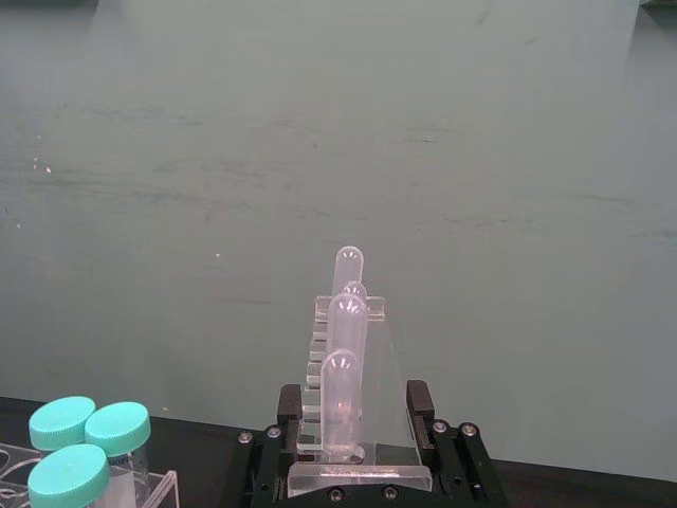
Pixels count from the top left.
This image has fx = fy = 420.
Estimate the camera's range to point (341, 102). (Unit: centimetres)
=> 65.1 cm
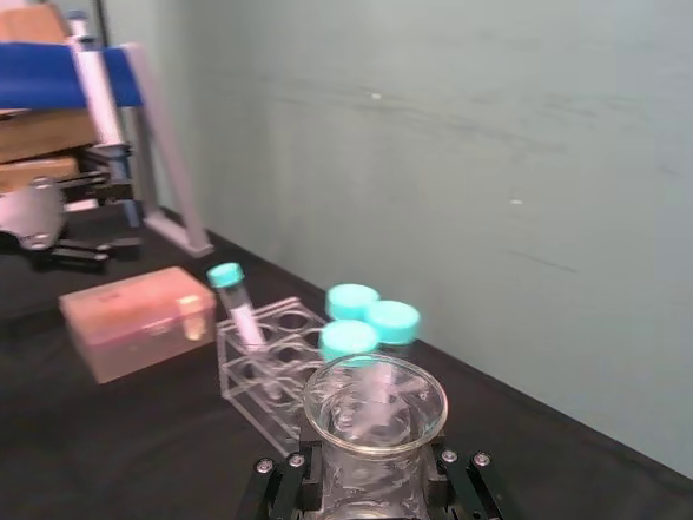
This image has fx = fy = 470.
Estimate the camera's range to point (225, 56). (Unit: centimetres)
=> 118.1 cm
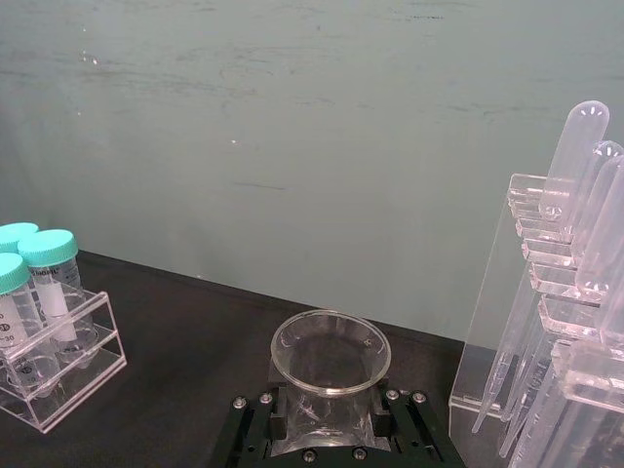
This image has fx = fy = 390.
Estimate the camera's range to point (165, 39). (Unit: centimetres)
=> 71.6 cm
